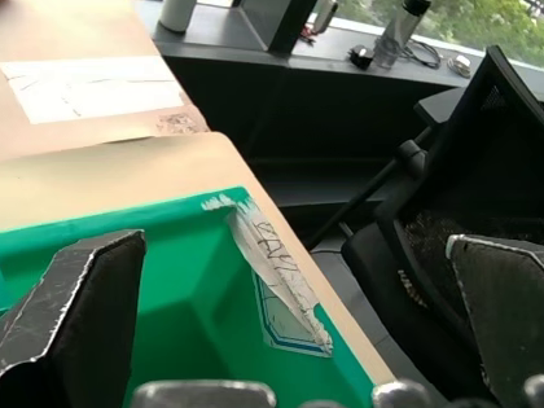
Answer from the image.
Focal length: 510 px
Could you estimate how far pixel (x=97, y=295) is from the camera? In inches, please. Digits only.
2.8
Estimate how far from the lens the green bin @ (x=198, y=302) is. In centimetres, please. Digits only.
26.9
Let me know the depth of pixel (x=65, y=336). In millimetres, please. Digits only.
60
